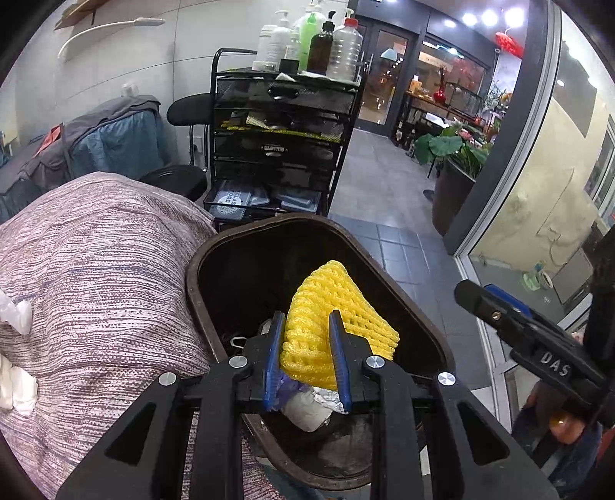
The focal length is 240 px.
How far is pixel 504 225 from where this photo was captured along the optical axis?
1.05 m

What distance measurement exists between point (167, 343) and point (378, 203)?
187.6 centimetres

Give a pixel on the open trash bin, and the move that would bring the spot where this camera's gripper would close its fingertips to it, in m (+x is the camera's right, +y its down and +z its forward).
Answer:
(417,327), offset (0.123, 0.043, 0.108)

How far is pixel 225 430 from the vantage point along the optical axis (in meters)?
0.04

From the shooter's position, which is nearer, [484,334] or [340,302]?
[340,302]

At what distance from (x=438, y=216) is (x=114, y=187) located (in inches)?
77.77

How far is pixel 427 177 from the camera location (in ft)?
8.35

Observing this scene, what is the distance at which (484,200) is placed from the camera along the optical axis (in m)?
1.05

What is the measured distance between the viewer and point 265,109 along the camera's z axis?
1.487 feet

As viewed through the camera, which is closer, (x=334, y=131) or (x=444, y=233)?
(x=334, y=131)

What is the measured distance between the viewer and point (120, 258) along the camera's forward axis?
0.503 feet

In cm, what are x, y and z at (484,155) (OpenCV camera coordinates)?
(141.2, -81.8, 137.0)

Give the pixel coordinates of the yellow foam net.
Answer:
(339, 305)

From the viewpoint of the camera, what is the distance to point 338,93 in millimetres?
423

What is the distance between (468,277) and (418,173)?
1.80 m

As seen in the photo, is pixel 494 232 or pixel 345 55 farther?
pixel 494 232

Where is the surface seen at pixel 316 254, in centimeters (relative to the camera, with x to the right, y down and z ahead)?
(1.1, -0.5, 34.2)

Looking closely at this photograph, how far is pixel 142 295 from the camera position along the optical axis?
145 millimetres

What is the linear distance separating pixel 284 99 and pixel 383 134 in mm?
3798
